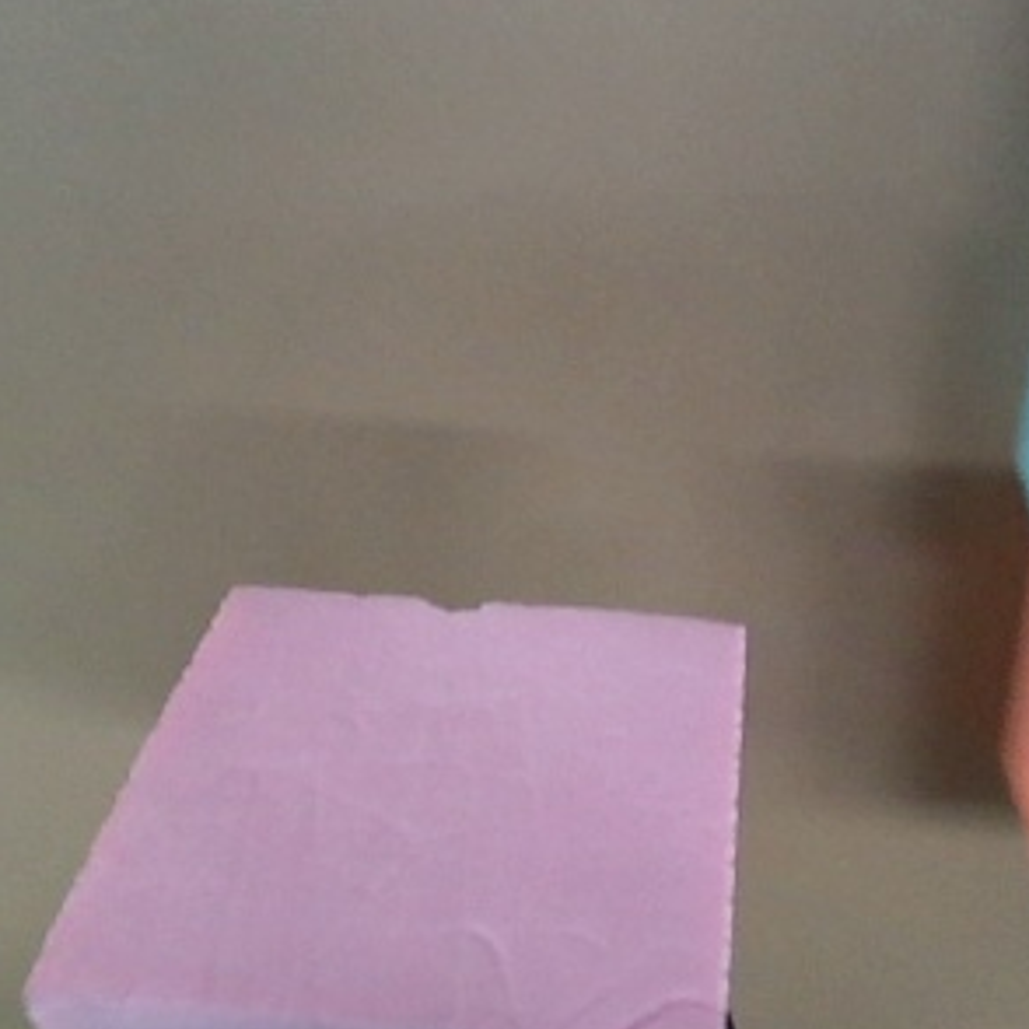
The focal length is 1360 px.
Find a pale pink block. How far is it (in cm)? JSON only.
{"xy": [390, 946], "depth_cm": 11.9}
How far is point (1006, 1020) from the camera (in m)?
0.321
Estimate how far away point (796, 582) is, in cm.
26.5
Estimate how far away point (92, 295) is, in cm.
25.5
